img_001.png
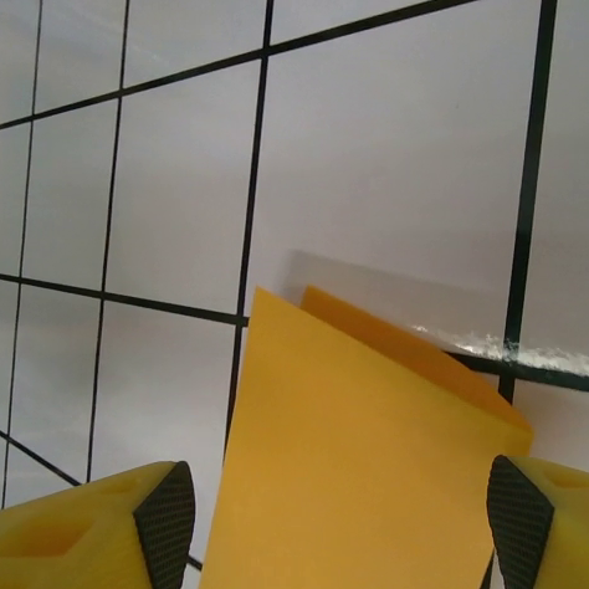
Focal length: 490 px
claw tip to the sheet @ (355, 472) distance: 5.4 cm
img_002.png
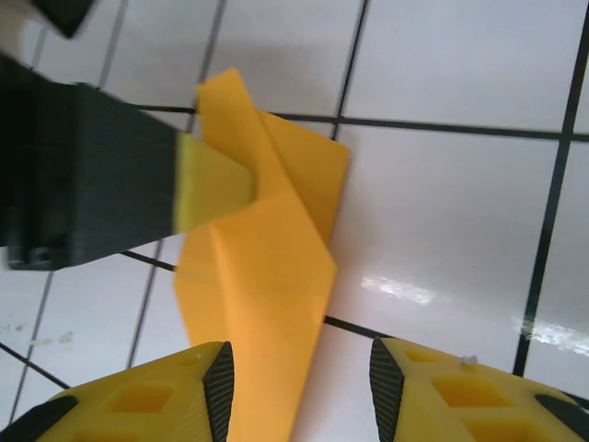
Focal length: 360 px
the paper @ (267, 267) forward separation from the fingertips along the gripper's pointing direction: 6.7 cm
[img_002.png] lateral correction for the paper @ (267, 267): left
